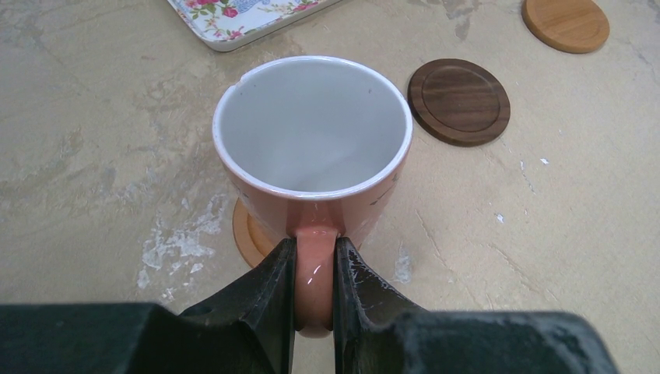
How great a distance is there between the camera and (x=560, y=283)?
23.5 centimetres

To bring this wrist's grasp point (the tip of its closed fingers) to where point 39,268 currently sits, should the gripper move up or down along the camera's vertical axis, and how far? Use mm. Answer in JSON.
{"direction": "down", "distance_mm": 24}

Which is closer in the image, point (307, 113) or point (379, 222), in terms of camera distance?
point (307, 113)

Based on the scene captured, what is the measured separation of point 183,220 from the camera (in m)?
0.228

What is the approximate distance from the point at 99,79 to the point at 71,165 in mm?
78

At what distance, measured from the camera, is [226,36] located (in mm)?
293

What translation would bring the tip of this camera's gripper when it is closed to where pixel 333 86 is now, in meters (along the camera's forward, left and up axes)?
(0.013, -0.007, 0.075)

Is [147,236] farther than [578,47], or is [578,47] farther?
[578,47]

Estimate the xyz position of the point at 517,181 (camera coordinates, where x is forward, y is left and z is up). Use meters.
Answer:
(0.265, -0.145, 0.007)

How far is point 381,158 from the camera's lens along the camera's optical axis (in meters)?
0.156

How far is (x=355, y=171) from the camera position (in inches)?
7.11

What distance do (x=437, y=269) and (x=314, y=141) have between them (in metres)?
0.126

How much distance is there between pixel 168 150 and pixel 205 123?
0.112 ft

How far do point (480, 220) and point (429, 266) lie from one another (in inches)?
2.19

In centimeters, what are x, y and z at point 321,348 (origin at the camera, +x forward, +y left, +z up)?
(20.5, 0.8, -9.7)

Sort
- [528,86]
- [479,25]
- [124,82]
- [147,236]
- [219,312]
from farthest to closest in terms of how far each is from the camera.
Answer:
[479,25], [528,86], [124,82], [147,236], [219,312]

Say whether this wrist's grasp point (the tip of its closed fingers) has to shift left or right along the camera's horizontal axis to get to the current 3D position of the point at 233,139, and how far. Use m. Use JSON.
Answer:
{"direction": "left", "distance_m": 0.036}

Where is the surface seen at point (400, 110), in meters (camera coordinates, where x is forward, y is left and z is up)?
(0.140, -0.027, 0.034)

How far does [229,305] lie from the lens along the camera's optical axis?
76 millimetres

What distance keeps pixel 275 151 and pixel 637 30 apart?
1.382 ft

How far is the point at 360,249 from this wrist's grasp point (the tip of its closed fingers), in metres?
0.088

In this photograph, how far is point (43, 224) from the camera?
21.8 cm

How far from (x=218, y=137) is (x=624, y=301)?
0.289 meters

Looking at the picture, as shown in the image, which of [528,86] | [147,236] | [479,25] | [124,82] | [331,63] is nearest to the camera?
[331,63]

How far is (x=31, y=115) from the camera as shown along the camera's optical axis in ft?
0.813

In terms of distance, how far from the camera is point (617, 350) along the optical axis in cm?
22.1

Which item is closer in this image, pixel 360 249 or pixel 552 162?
pixel 360 249
